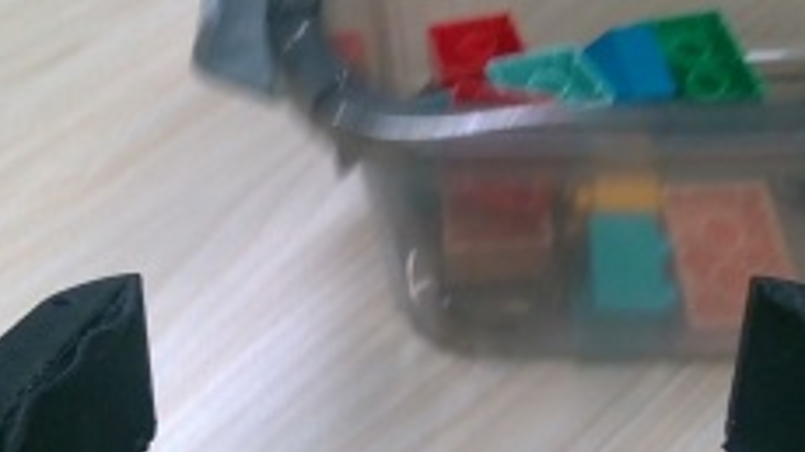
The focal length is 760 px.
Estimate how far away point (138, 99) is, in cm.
30.8
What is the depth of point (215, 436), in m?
0.236
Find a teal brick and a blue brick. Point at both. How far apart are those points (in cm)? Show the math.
Teal brick: pixel (551, 71), depth: about 24.9 cm
Blue brick: pixel (624, 54), depth: about 24.8 cm
Difference across the image: about 2.4 cm
Depth difference = 24.9 - 24.8 = 0.1 cm
Total distance = sqrt(difference across the image^2 + depth difference^2) = sqrt(2.4^2 + 0.1^2) = 2.4 cm
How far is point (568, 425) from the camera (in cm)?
23.0
